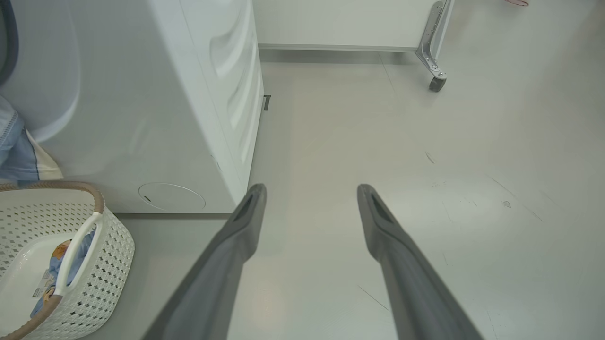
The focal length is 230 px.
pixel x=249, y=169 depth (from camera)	558 millimeters
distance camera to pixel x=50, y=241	461 millimeters
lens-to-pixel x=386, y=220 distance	91 millimeters
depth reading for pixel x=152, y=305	397 millimeters
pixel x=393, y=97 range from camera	819 millimeters
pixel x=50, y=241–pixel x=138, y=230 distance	185 millimeters
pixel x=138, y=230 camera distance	481 millimeters
